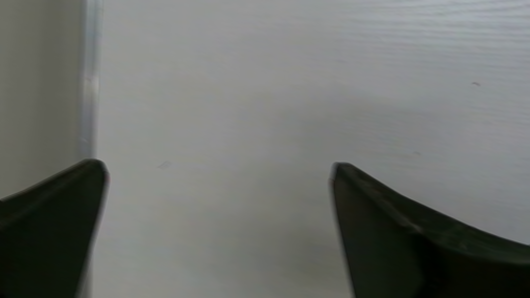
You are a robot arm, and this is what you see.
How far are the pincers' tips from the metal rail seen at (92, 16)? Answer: 0.326 m
